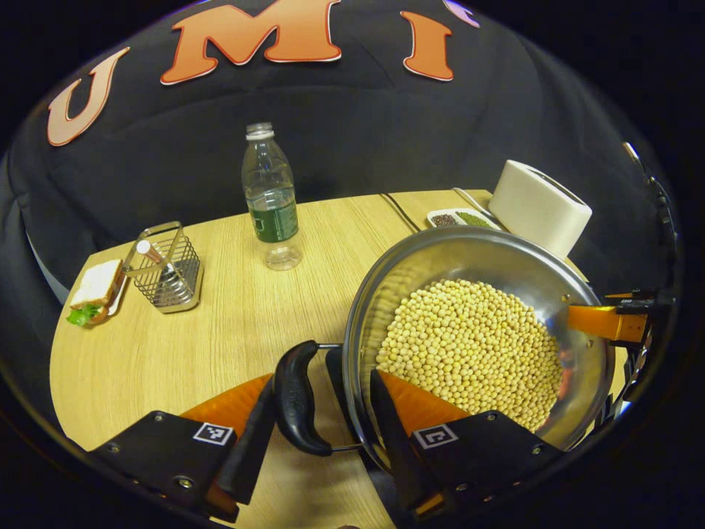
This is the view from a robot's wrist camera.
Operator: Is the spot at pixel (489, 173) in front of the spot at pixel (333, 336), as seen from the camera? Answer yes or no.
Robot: No
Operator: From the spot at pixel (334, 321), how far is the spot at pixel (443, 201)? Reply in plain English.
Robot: Straight-line distance, the spot at pixel (334, 321) to the spot at pixel (443, 201): 404 millimeters.
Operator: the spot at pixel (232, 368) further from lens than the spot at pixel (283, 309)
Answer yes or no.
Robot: No
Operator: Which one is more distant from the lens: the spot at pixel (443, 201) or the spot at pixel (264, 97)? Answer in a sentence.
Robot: In this photo, of the spot at pixel (443, 201) and the spot at pixel (264, 97), the more distant one is the spot at pixel (443, 201).
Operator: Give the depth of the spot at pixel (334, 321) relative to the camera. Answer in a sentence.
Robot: Relative to the camera, the spot at pixel (334, 321) sits at a depth of 235 millimeters.
